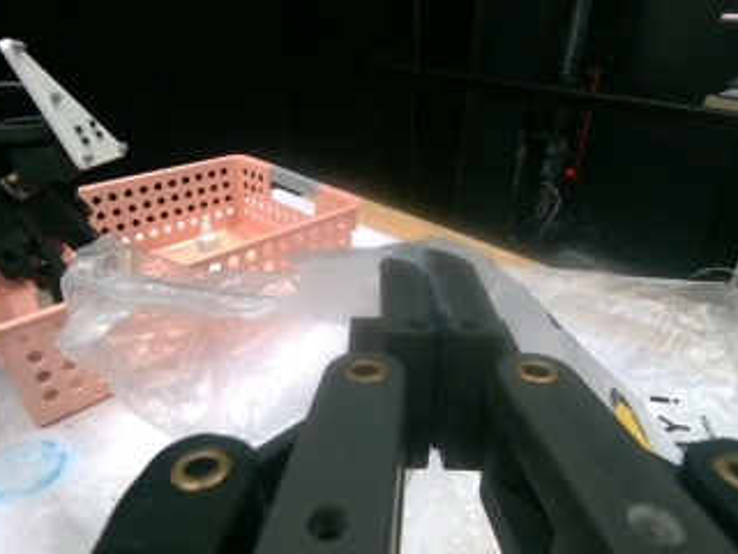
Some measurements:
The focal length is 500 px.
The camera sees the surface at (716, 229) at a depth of one thousand four hundred ninety millimetres.
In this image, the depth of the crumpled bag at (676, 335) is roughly two hundred ninety-four millimetres.
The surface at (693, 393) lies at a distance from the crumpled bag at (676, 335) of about thirty-four millimetres.
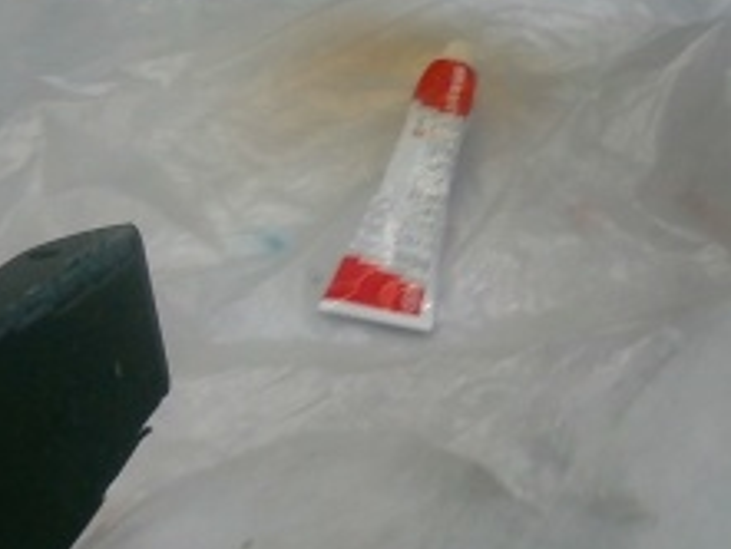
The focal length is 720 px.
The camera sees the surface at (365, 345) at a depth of two hundred ten millimetres.
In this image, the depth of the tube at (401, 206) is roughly two hundred thirty-four millimetres.
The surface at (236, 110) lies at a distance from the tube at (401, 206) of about eighty-two millimetres.
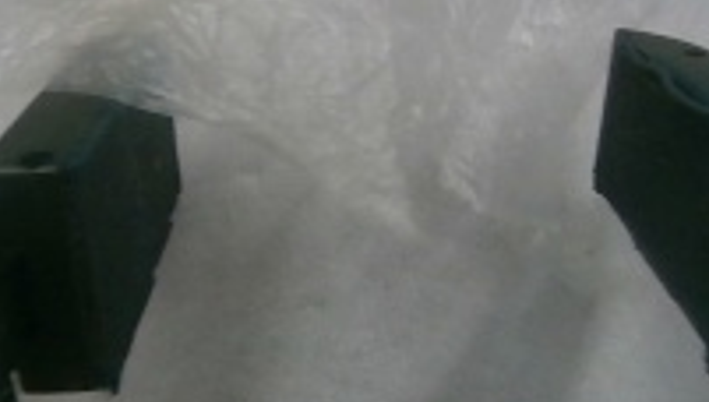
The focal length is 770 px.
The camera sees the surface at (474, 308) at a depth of one hundred two millimetres.
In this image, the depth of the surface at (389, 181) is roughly one hundred seven millimetres.
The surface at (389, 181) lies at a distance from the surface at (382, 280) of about fourteen millimetres.
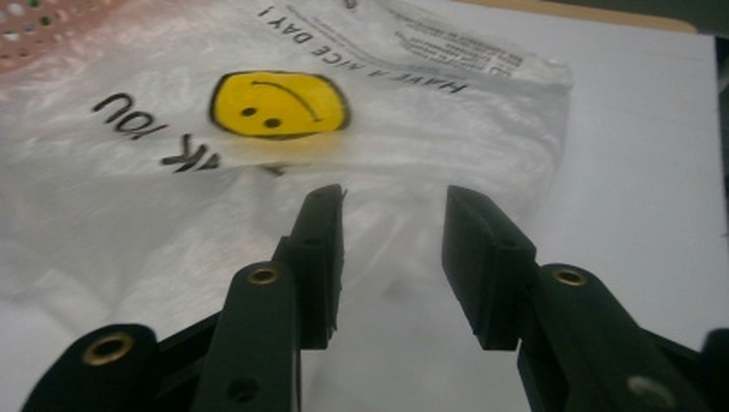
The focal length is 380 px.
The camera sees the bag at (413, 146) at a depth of two hundred forty millimetres.
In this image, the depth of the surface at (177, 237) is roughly two hundred five millimetres.
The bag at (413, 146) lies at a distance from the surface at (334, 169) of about fifty-four millimetres.
